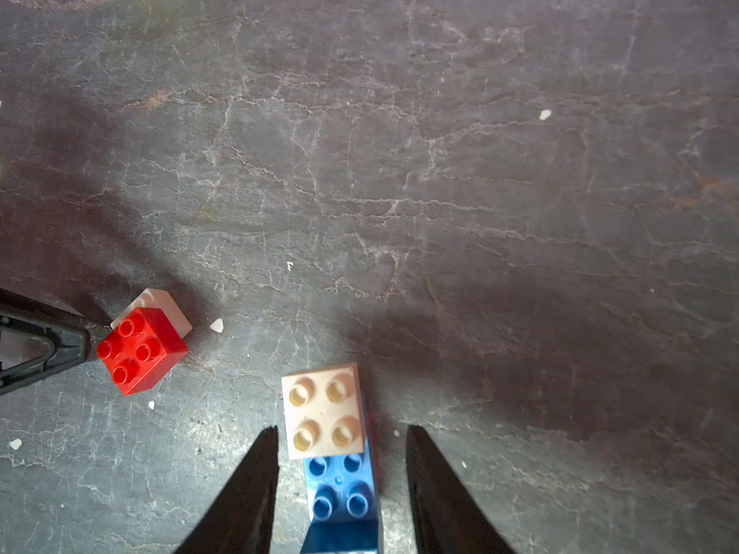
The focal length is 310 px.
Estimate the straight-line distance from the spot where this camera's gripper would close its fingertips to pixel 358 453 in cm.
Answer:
3.7

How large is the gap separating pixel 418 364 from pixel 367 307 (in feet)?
0.141

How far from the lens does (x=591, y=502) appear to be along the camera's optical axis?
176mm

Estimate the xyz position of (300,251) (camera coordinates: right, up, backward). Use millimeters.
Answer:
(-45, 15, -199)

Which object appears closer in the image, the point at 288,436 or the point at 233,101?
the point at 288,436

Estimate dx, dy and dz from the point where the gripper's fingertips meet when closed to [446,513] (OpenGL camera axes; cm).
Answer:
(2.5, 0.4, 2.9)

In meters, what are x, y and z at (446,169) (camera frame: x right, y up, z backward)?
(0.047, 0.064, -0.203)

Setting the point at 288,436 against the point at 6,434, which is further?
the point at 6,434

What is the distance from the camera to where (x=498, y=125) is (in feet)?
0.673

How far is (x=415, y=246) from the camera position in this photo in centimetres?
19.7

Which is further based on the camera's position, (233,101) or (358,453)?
(233,101)

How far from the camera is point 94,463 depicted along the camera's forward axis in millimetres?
184

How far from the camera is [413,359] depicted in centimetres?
18.8

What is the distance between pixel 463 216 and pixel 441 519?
15.9 centimetres

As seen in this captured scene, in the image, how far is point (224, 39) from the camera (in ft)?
0.730

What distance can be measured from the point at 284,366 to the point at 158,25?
266 mm

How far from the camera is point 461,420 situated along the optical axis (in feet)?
0.600

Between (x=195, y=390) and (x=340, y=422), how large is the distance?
118 millimetres

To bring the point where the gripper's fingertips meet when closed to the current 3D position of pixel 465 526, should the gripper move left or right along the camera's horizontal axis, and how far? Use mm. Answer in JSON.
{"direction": "right", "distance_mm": 28}

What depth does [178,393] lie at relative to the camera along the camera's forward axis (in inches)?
7.44

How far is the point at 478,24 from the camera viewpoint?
215mm

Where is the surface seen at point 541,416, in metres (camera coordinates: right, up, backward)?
(0.092, -0.071, -0.182)

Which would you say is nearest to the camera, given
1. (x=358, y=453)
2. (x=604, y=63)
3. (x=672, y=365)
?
(x=358, y=453)

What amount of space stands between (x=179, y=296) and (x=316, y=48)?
18.9 centimetres

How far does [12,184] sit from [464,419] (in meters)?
0.361

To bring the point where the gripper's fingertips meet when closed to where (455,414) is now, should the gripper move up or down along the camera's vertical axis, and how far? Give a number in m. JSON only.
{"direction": "down", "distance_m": 0.023}

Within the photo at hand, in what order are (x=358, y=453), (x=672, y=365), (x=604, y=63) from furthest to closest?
(x=604, y=63) > (x=672, y=365) > (x=358, y=453)
